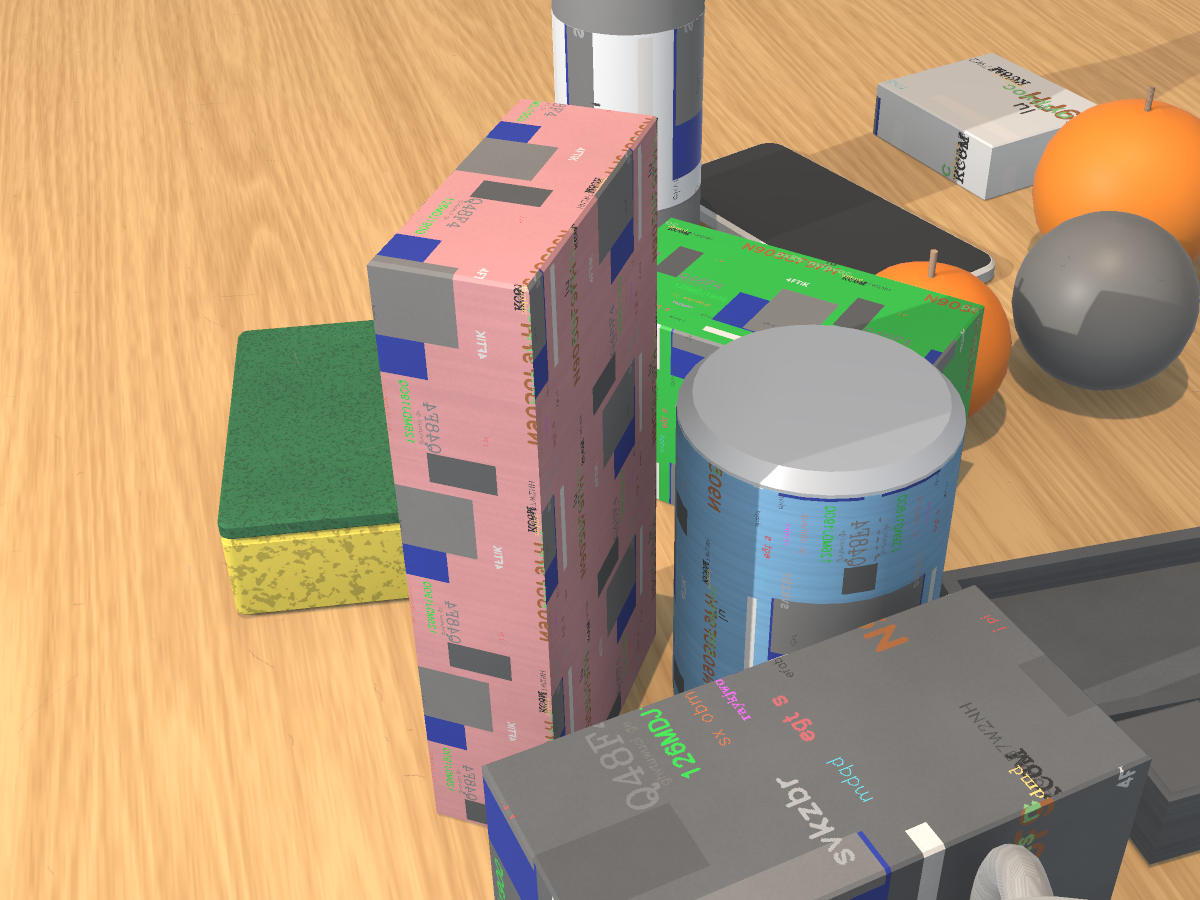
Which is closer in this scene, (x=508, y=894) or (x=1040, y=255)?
(x=508, y=894)

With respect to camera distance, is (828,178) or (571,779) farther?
(828,178)

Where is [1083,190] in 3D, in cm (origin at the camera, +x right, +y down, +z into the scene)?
(19.3, -10.3, 60.4)

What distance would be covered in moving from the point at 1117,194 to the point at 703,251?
0.185 meters

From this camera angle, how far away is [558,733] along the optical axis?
38.9cm

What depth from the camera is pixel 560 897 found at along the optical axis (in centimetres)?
31.0

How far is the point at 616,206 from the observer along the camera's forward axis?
1.155 ft

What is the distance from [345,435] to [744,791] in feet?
0.718

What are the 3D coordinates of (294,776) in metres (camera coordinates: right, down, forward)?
(-0.087, 0.093, 0.433)

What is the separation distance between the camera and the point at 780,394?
38.9cm

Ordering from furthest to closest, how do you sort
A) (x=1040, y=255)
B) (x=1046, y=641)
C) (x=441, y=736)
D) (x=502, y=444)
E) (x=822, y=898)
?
(x=1040, y=255) > (x=1046, y=641) > (x=441, y=736) > (x=502, y=444) > (x=822, y=898)

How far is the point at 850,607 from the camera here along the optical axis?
38.4 centimetres

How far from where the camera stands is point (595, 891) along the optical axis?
1.020 ft

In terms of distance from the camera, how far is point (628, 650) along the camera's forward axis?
0.445 metres

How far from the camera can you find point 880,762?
337mm

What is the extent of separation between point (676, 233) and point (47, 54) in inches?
19.65

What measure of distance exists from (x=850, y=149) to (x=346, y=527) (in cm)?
38.5
